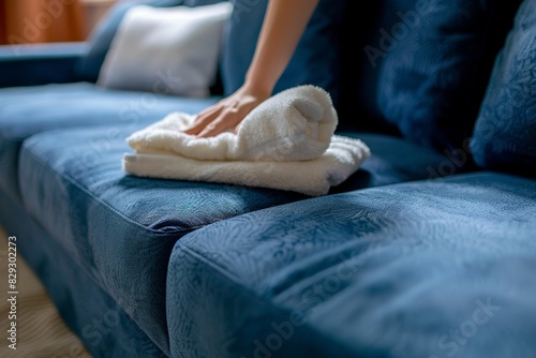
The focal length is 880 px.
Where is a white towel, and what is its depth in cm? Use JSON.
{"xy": [256, 148], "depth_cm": 146.8}
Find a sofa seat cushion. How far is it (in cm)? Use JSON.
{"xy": [122, 213], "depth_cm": 139.8}
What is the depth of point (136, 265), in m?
1.34
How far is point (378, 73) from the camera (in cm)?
186.1
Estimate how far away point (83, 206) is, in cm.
151.7
